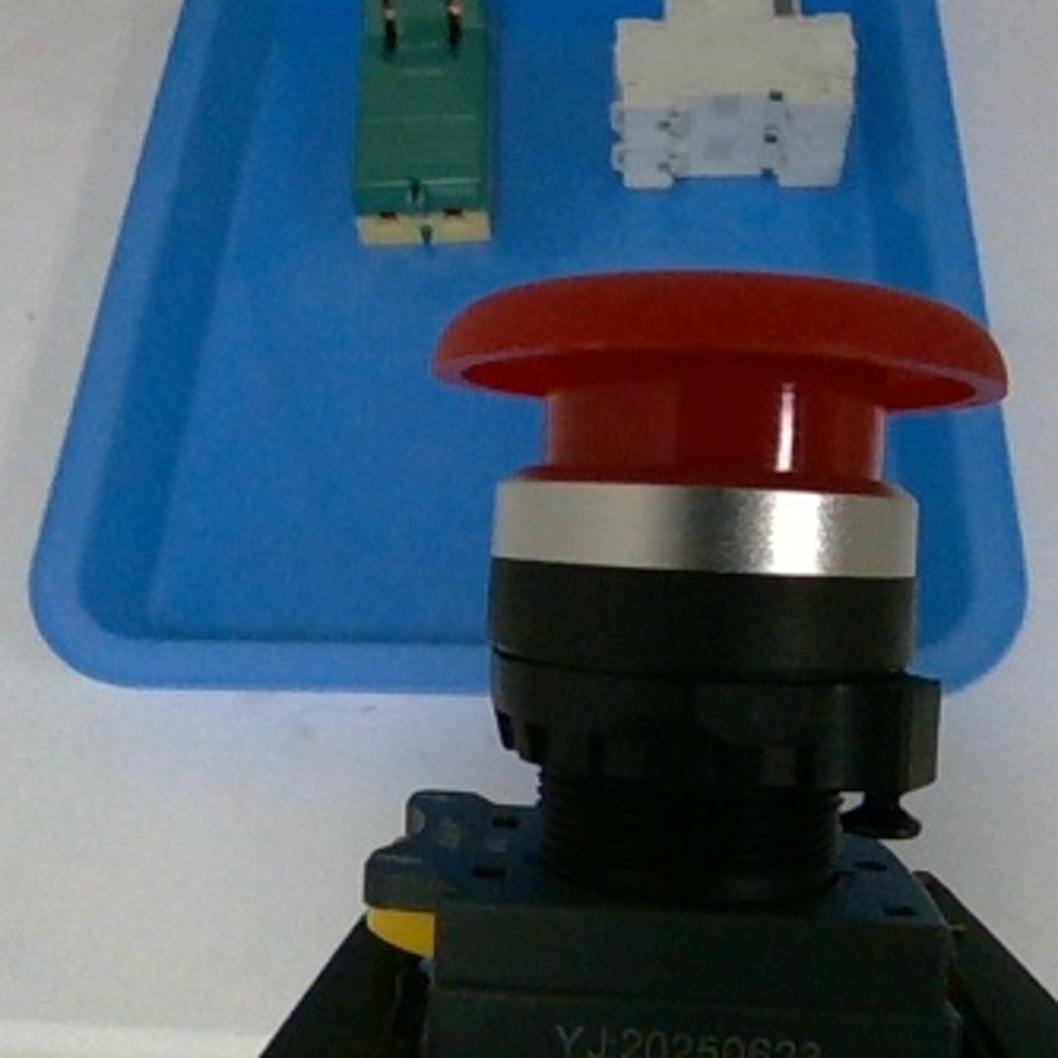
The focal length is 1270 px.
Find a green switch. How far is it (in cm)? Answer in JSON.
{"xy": [416, 93], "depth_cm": 42.8}
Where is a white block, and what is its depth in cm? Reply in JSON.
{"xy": [730, 93], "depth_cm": 40.8}
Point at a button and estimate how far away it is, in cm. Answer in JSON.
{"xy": [698, 742], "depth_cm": 7.6}
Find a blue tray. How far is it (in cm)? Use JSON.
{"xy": [280, 457], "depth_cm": 39.7}
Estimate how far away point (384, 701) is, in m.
0.35
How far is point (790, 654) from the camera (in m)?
0.08
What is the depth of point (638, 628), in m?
0.08
